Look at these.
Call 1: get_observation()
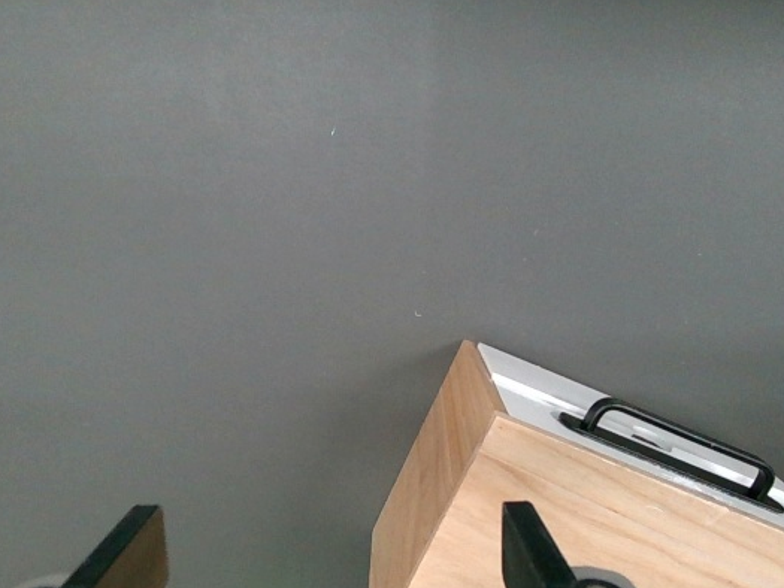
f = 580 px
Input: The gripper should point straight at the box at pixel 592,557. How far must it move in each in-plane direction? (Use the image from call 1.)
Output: right by 0.177 m / down by 0.140 m
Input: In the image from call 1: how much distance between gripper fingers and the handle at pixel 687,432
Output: roughly 0.436 m
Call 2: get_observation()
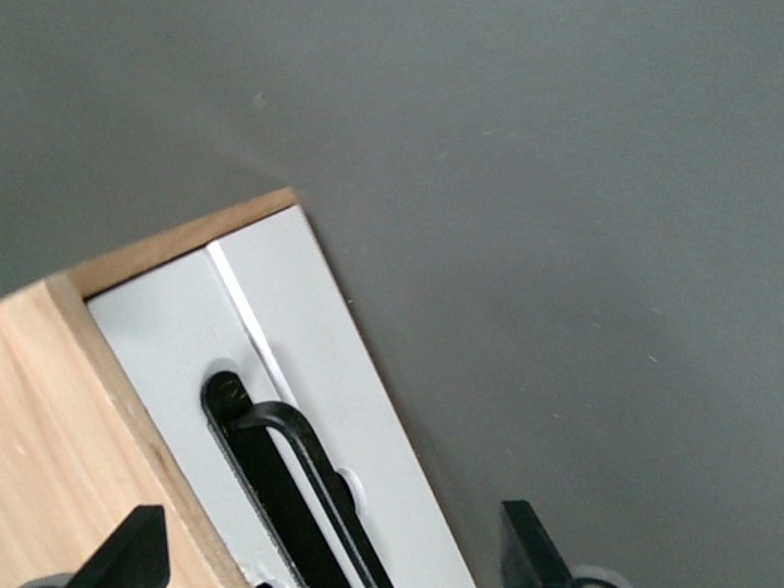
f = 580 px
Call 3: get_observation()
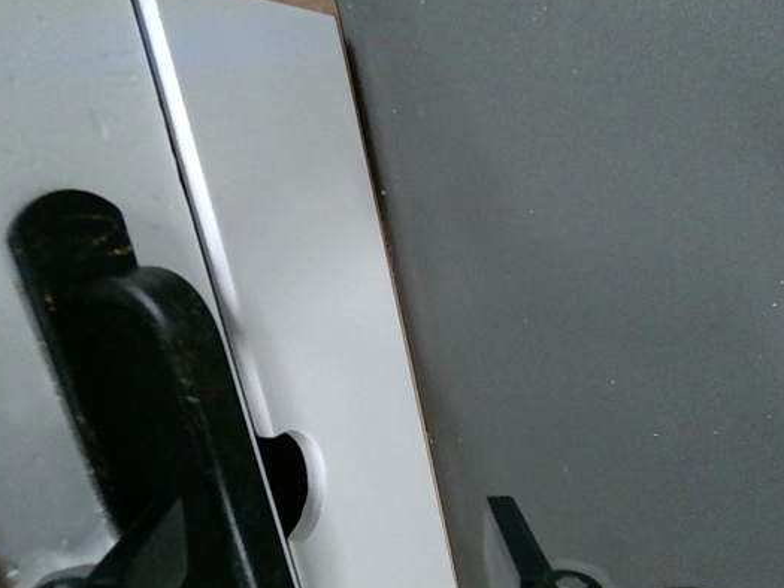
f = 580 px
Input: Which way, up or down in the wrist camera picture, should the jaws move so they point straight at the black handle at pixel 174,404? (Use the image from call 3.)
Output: up
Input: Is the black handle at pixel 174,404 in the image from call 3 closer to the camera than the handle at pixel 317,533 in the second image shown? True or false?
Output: true
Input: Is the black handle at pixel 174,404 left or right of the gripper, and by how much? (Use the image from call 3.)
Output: left by 0.034 m
